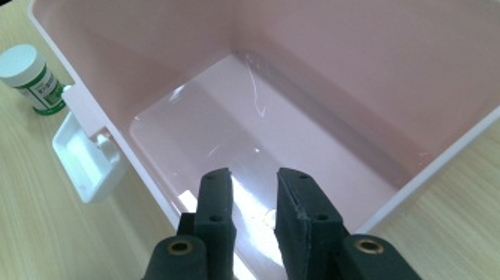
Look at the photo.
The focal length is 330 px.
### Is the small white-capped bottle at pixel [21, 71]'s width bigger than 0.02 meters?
Yes

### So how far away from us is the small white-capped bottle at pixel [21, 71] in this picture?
Close to 0.275 meters.

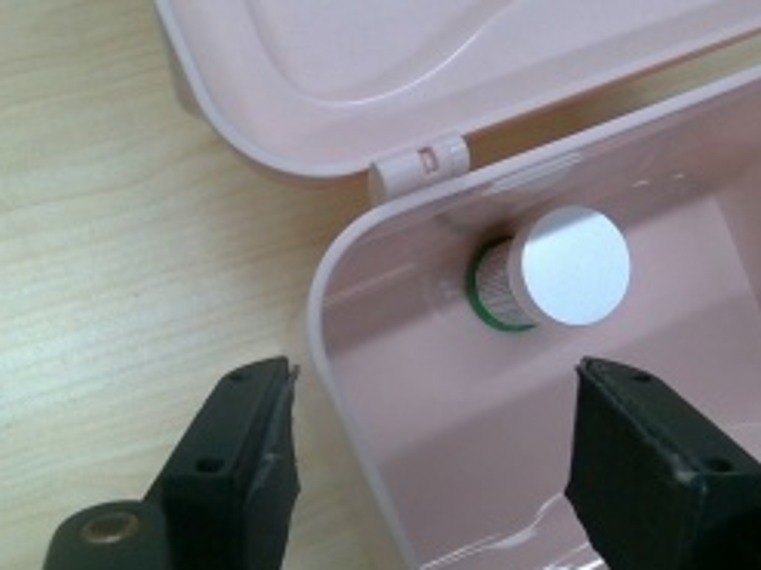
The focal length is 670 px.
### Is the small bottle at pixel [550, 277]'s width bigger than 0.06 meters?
No

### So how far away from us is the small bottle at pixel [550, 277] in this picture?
Close to 0.219 meters.

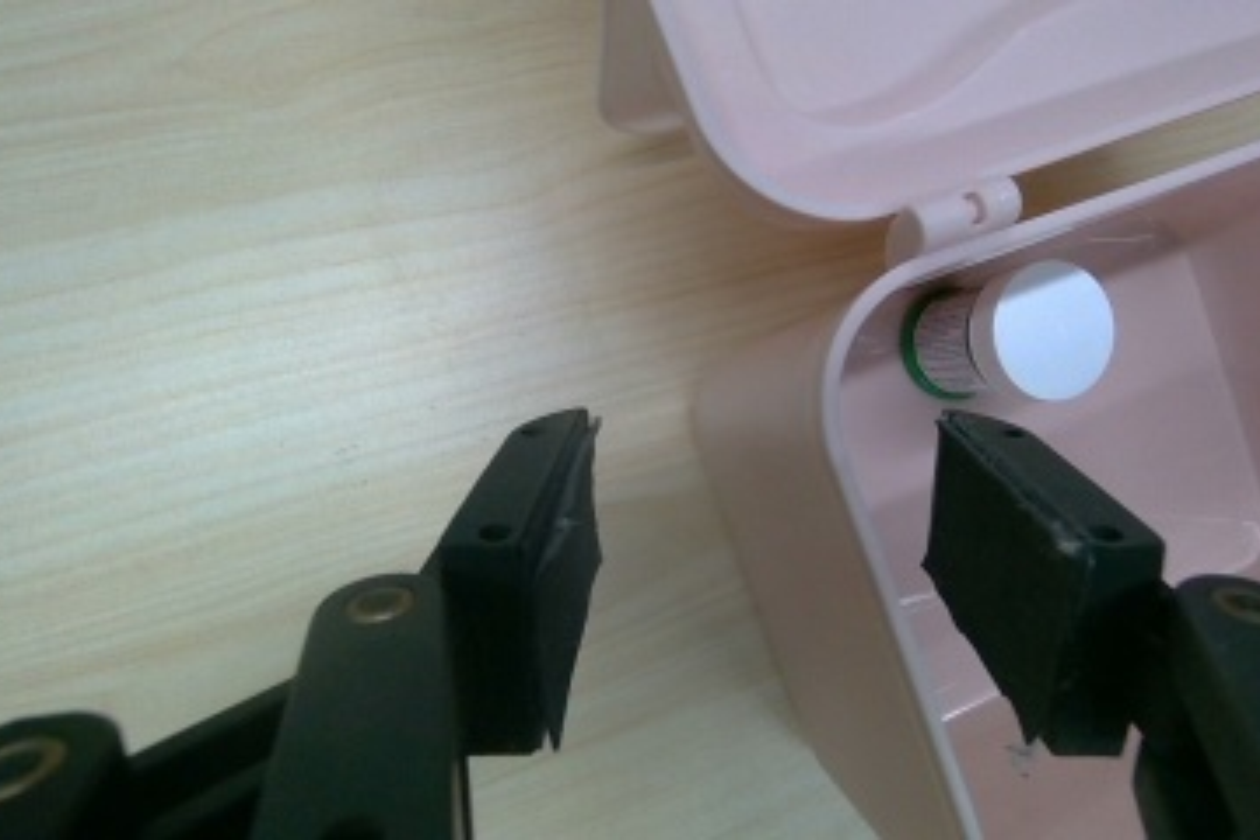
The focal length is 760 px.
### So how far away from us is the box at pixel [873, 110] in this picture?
Close to 0.154 meters.

